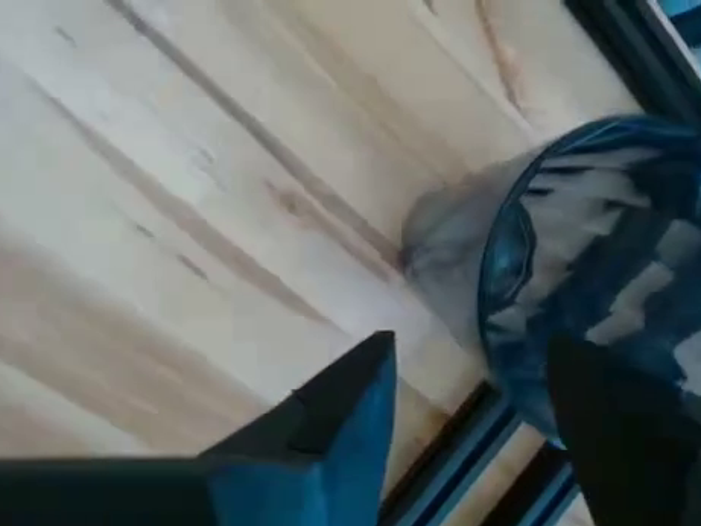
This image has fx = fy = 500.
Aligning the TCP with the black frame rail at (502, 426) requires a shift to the right.
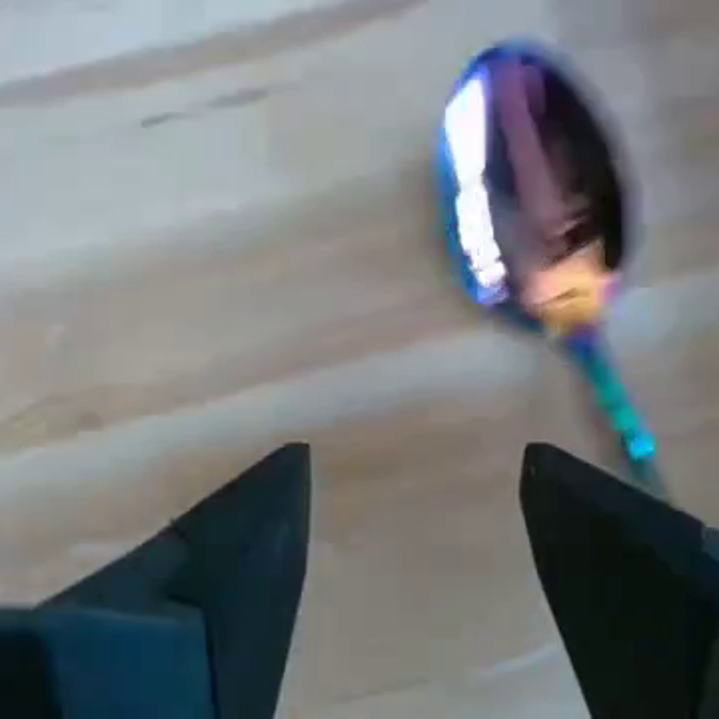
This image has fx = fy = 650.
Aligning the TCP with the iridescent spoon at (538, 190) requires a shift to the right.
